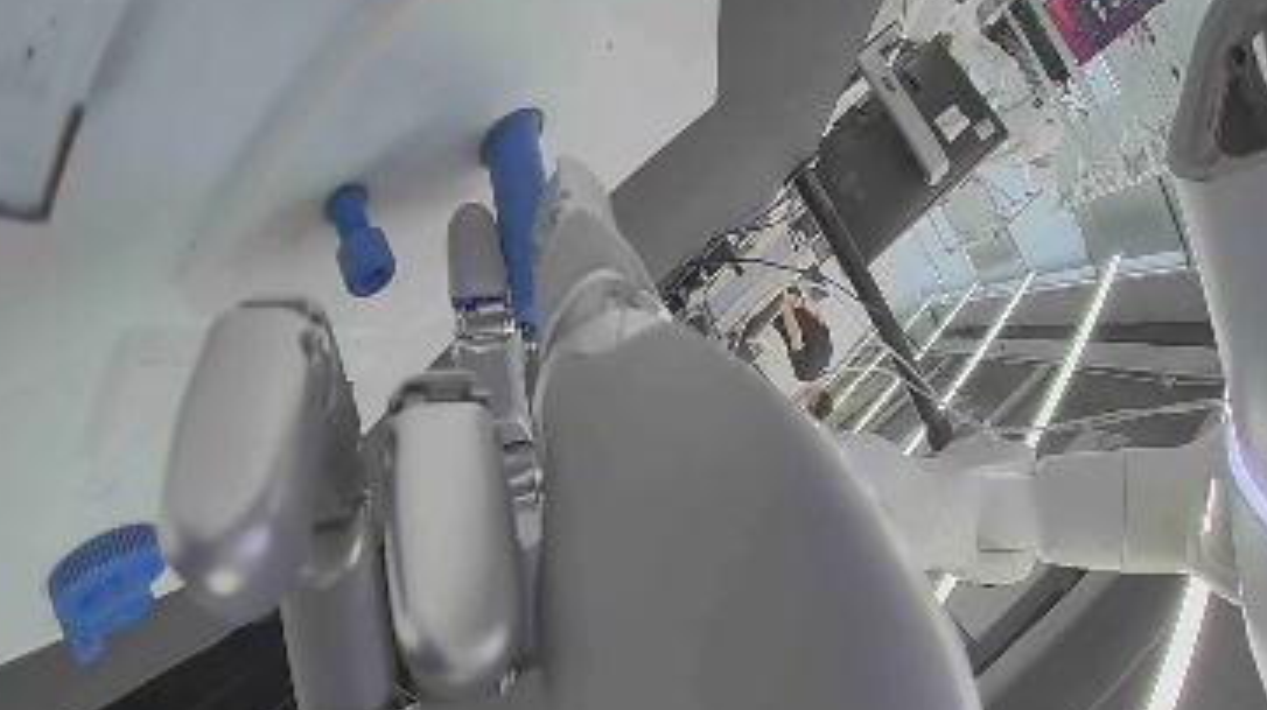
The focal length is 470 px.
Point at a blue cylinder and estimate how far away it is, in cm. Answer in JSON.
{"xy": [365, 260], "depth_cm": 9.6}
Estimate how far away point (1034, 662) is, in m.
2.194
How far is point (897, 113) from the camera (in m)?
1.018
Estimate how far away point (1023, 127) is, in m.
2.017
